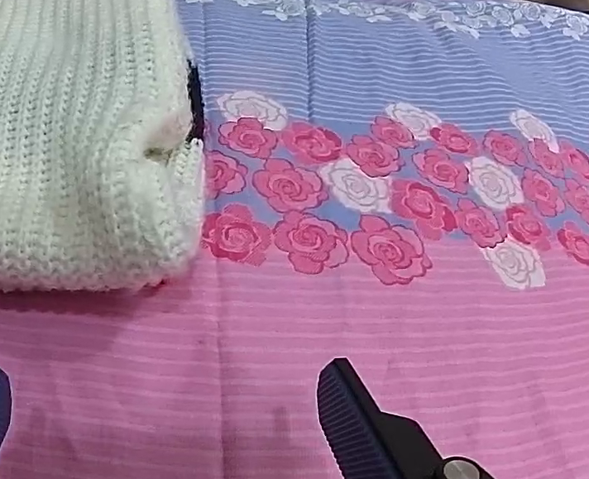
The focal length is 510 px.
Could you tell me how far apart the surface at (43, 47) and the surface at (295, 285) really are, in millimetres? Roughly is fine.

My estimate is 150 mm.

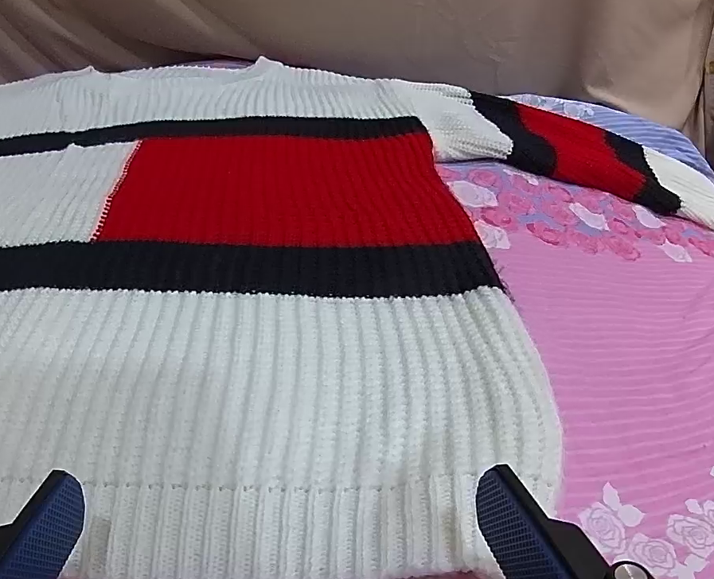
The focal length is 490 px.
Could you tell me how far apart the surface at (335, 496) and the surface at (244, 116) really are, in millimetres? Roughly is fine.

My estimate is 327 mm.

